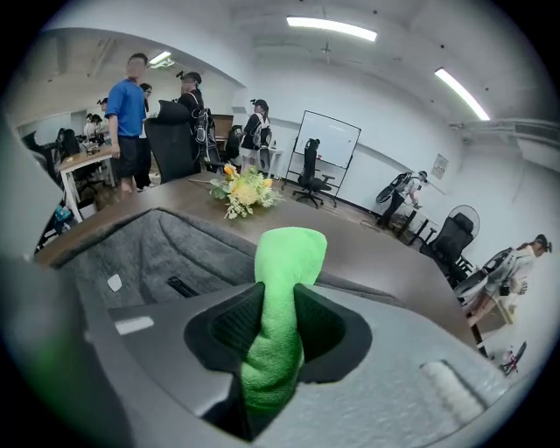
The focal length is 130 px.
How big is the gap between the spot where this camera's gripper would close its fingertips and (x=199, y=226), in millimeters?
142

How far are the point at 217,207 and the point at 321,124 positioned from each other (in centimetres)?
282.0

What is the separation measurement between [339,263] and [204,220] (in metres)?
0.324

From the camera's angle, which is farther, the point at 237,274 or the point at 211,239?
the point at 211,239

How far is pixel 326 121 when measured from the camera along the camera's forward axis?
2.191 meters

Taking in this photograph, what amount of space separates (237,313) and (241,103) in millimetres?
3748

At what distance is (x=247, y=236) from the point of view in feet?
0.908

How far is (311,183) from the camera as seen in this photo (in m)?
2.152

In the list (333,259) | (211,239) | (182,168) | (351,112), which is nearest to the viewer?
(211,239)

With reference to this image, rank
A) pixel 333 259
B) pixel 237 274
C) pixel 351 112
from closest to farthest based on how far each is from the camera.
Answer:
pixel 237 274
pixel 333 259
pixel 351 112

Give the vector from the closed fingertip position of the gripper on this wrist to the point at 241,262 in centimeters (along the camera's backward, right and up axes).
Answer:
(-4.5, -4.0, 0.1)

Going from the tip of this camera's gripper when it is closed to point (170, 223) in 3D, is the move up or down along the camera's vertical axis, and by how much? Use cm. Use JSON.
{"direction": "up", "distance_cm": 4.6}

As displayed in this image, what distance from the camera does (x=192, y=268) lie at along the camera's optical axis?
0.135 meters

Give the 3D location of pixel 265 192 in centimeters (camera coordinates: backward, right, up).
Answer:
(-36.9, -4.4, 7.5)

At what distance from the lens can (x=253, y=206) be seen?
0.387m

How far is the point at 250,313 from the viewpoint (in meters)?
0.076

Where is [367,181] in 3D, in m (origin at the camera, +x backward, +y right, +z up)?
(-2.737, 2.023, 0.872)

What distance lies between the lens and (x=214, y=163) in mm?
1133

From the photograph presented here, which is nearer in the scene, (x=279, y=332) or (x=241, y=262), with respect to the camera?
(x=279, y=332)

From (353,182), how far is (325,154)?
98.2 centimetres

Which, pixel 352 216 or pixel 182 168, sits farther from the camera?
pixel 352 216

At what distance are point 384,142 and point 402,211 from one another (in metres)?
1.799

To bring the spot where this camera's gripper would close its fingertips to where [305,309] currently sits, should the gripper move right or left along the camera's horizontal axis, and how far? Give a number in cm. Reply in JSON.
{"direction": "right", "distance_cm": 2.4}

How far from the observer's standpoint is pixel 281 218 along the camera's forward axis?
0.374 metres

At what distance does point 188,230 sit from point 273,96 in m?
3.566

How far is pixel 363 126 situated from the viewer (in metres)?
2.196

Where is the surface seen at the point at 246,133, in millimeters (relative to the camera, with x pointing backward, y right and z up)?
(-1910, -569, 1394)
